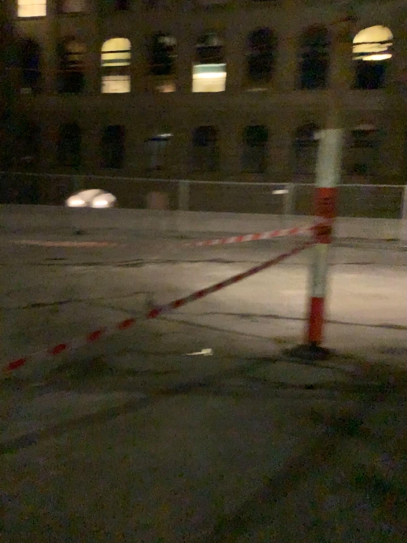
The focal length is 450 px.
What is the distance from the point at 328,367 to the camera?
3744mm

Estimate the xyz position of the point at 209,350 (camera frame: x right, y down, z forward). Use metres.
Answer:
(0.06, 0.76, 4.08)

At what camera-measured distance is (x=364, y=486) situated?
2191mm

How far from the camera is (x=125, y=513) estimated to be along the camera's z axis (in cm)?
198

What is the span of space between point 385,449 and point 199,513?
3.80 feet

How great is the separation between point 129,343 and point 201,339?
0.69m

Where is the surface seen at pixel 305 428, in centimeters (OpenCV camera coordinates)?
(62, 98, 272)

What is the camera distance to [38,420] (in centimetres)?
280

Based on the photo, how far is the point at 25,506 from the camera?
79.1 inches

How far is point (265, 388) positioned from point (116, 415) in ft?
3.59

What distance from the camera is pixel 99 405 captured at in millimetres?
2996

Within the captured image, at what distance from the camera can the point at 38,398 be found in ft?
10.1

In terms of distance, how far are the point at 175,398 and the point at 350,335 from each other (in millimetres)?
2269

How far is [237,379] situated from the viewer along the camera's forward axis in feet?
11.3

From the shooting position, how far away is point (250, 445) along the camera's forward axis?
253cm

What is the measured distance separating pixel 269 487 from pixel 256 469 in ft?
0.52

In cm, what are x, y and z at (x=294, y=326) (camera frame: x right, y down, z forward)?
(98, 65, 481)
